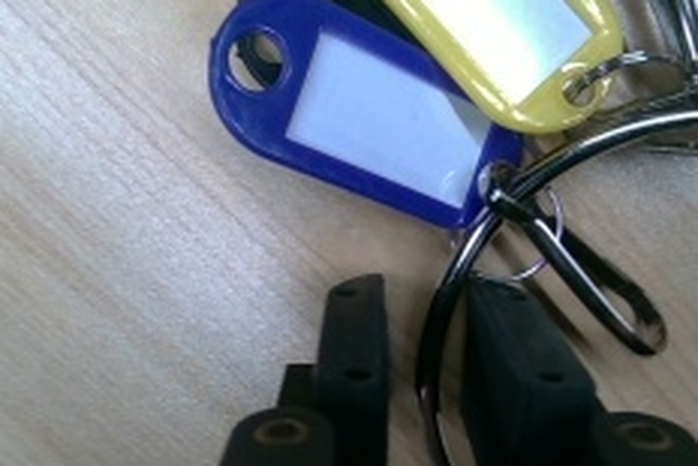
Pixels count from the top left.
Query: Please estimate the real-world length of the blue tag at (362,118), taking its longest visible dimension.
Result: About 43 millimetres, I think.
Query: distance camera the blue tag at (362,118)
Result: The blue tag at (362,118) sits about 98 millimetres away.
Query: What gripper opening do I need for the blue tag at (362,118)?
Result: About 23 millimetres.
Query: How far is the blue tag at (362,118) to the yellow tag at (503,10)?
Result: Estimated: 25 millimetres.
